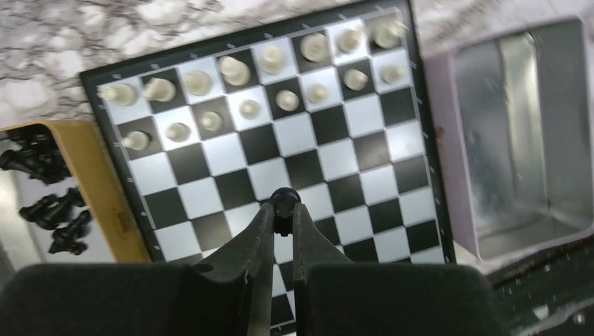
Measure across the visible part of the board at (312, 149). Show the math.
Physical size ≈ 27.7 cm
Edges: (122, 185), (431, 127)
Size in the image = √((431 − 122)² + (185 − 127)²) = 314 px
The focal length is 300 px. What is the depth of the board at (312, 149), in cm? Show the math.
Distance = focal length × physical size / size in the image = 300 × 27.7 / 314 = 26.5 cm
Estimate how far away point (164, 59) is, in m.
0.243
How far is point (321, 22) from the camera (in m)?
0.248
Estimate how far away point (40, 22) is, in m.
0.244
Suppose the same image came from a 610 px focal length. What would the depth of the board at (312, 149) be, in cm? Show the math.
Distance = focal length × physical size / size in the image = 610 × 27.7 / 314 = 53.8 cm
